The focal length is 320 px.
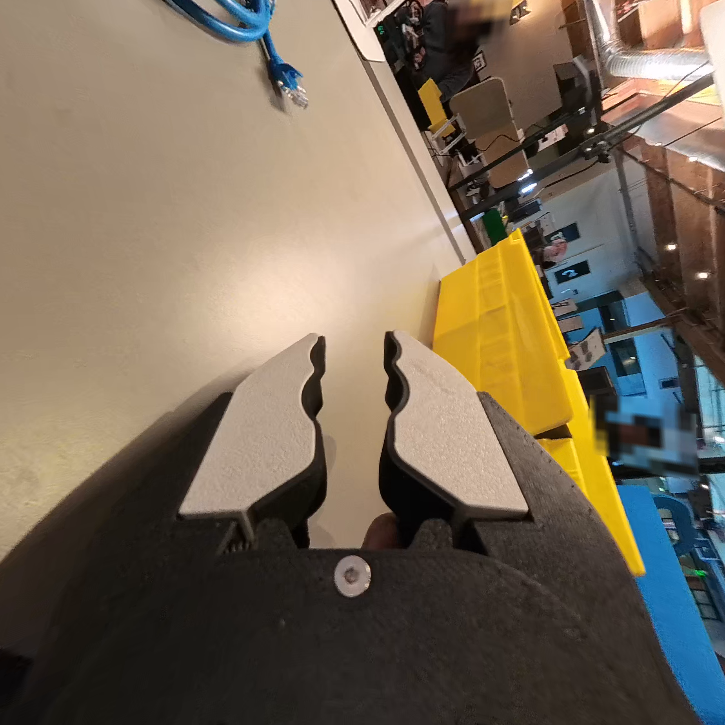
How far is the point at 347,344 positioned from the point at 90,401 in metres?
0.13

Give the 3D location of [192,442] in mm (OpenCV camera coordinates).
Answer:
(-42, 19, 78)

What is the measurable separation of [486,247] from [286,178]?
1895 millimetres

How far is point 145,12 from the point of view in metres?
0.14

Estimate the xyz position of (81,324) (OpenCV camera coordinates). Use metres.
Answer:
(-0.083, -0.011, 0.092)

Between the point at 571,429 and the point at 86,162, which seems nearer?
the point at 86,162

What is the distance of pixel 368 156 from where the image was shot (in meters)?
0.33

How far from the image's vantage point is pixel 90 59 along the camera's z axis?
116 mm

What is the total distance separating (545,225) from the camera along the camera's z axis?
14.123 feet

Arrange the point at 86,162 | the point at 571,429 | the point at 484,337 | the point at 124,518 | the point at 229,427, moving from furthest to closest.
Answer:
the point at 571,429
the point at 484,337
the point at 86,162
the point at 229,427
the point at 124,518

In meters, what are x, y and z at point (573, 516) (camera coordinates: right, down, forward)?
(0.041, 0.030, 0.063)

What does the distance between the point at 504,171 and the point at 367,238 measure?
7.093 ft

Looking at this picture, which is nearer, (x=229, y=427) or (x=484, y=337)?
(x=229, y=427)

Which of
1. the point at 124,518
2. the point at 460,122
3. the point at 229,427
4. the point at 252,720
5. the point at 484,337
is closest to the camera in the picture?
the point at 252,720

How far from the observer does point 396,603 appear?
0.156 ft

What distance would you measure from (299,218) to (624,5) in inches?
284.15

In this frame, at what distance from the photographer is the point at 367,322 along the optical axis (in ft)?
0.76

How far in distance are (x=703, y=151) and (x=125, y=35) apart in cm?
503.3

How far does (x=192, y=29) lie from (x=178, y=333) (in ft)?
0.58

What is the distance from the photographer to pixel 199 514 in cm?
6.3

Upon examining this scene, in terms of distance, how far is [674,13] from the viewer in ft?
12.66

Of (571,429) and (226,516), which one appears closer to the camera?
(226,516)

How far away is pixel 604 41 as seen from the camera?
4530 millimetres
